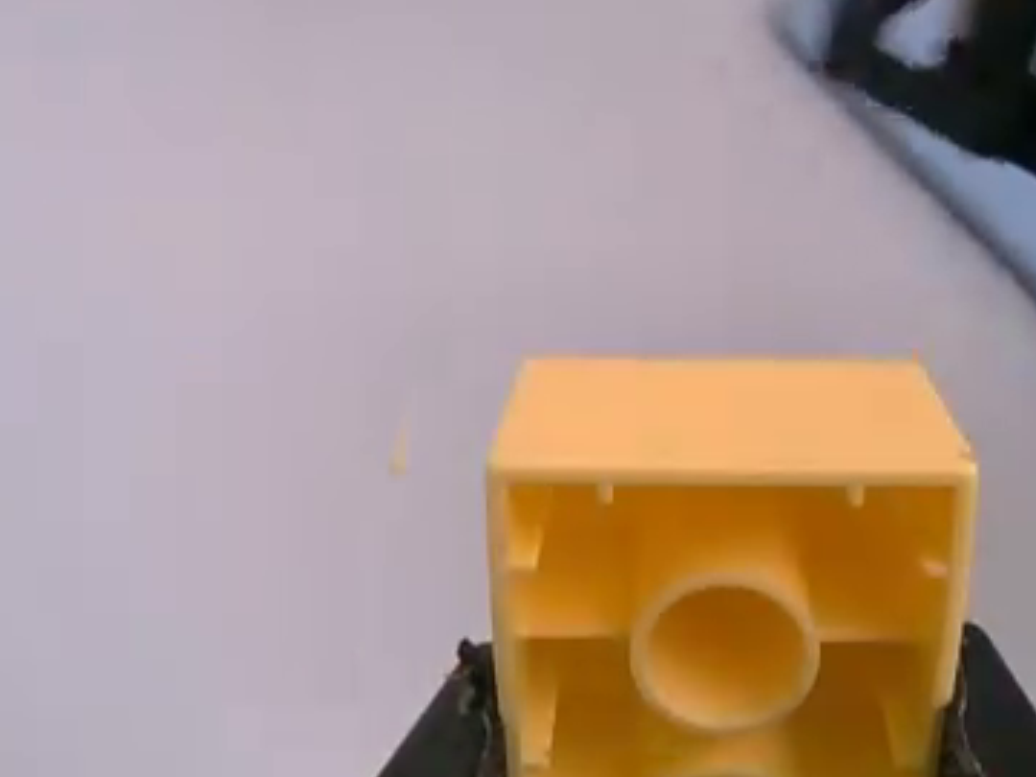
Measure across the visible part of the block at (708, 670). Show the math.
Actual size: about 3.2 cm
Edge pixels: (499, 670), (953, 670)
Apparent size = 953 - 499 = 454 px
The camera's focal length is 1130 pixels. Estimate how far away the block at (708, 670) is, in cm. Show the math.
Distance from the camera = focal length * actual size / apparent size = 1130 * 3.2 / 454 = 8.0 cm
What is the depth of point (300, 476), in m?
0.33
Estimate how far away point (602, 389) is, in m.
0.09
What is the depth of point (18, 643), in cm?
27.1
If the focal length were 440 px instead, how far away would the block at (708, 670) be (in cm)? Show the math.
Distance from the camera = focal length * actual size / apparent size = 440 * 3.2 / 454 = 3.1 cm
